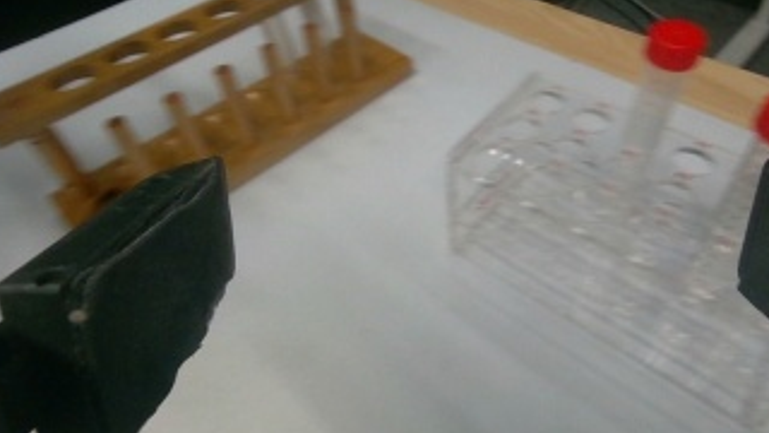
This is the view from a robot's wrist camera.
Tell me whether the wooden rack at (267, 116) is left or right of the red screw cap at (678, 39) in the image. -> Left
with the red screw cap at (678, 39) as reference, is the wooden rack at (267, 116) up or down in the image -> Down
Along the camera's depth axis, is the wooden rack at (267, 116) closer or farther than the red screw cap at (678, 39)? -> Farther
